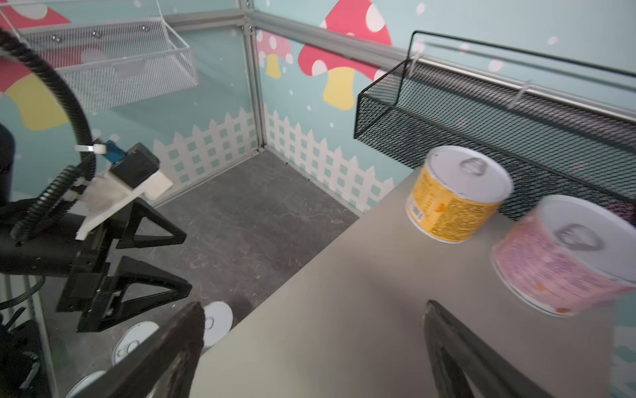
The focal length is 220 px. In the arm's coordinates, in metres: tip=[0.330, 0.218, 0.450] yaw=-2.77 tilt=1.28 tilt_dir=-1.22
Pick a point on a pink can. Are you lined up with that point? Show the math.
Pink can: pixel (551, 262)
Spot straight below the gripper: (301, 367)
Offset right in the picture ≈ 0.187 m
Offset up in the picture ≈ 0.051 m
Picture right, in the arm's axes = (cos(yaw), sin(yaw)) = (cos(-2.77), sin(-2.77)) = (-0.932, -0.363)
Picture up, in the arm's axes = (-sin(yaw), cos(yaw)) = (0.363, -0.932)
Move = offset right × picture right + offset up × picture up = 0.187 × (-0.932, -0.363) + 0.051 × (0.363, -0.932) = (-0.156, -0.115) m
Goal = tip + move = (0.330, 0.218) + (-0.156, -0.115) = (0.174, 0.103) m
Length of the move = √((-0.156)² + (-0.115)²) = 0.194 m
Lined up (within 0.02 m)? 0.194 ≥ 0.02, so no
